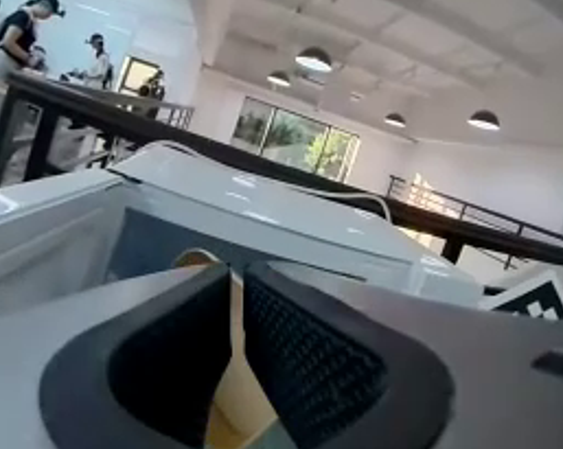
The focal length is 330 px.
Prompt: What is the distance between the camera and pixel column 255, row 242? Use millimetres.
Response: 352 mm

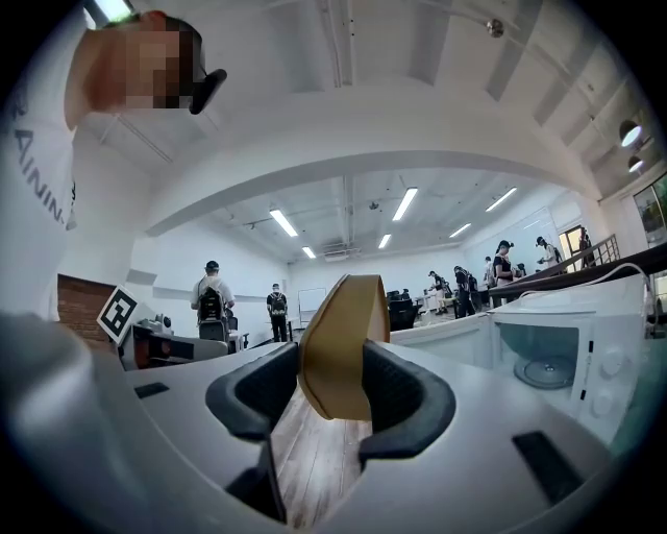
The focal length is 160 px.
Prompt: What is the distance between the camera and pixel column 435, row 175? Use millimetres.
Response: 2909 mm

